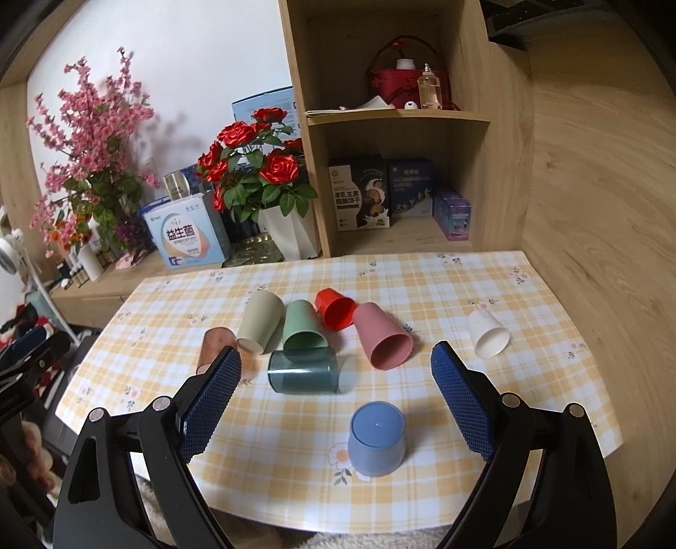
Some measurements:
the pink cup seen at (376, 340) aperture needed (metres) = 0.064
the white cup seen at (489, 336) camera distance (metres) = 0.375
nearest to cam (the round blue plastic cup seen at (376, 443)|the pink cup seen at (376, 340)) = round blue plastic cup
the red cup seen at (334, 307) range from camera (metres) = 0.470
